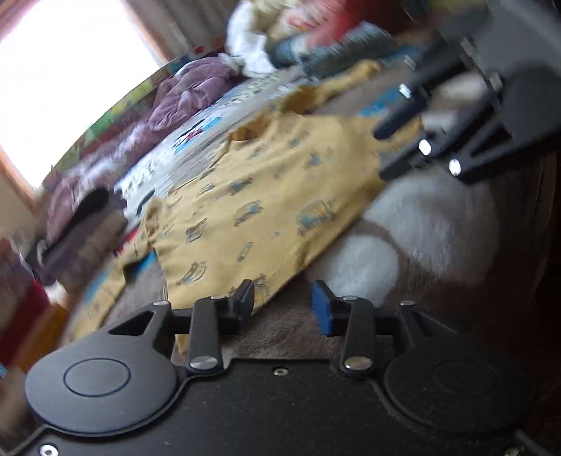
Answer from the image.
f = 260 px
1. Give me the range from the camera to the spot at pixel <180, 158>. Report lengths in inches. No need to be exact.
24 in
2. quick q: the spot at pixel <389, 108> farther from cam than the spot at pixel <136, 209>?
no
3. I need the actual distance from the spot at pixel <144, 236> to the spot at pixel <403, 332>, not the on-screen one. Report lengths in inches. No need to be exact.
15 in
4. Out of the spot at pixel <403, 332> and the spot at pixel <351, 112>, which is closer in?
the spot at pixel <403, 332>
5. Please compare the spot at pixel <144, 236> and the spot at pixel <214, 254> and say which is nearer to the camera.
the spot at pixel <214, 254>
